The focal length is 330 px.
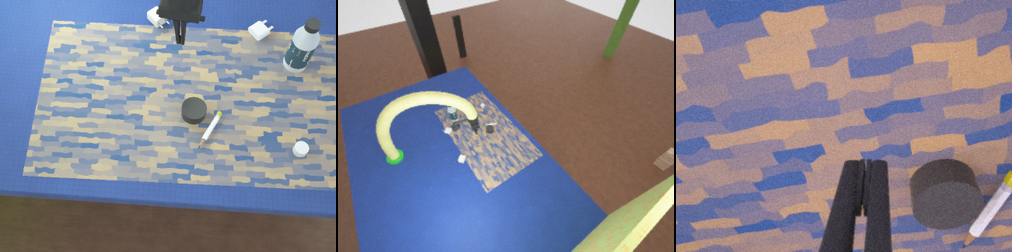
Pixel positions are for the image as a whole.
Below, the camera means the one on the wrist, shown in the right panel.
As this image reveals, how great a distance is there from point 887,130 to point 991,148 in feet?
0.260

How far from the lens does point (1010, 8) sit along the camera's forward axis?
174 millimetres

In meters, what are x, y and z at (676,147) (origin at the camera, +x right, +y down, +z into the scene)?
(-0.116, 0.015, 0.248)

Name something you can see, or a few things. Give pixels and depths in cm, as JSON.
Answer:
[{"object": "pencil", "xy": [993, 205], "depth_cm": 25.2}, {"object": "cap", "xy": [945, 194], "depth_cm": 22.7}]

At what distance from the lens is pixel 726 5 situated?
18.7 centimetres

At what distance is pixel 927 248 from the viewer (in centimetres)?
30.4

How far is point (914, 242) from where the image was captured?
299mm

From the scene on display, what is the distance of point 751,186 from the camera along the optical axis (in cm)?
26.7

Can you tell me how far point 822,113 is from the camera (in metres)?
0.223

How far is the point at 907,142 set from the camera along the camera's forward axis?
23.3 cm

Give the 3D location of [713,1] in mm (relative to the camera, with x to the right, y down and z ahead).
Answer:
(-69, -66, 187)

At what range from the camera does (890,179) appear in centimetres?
25.4
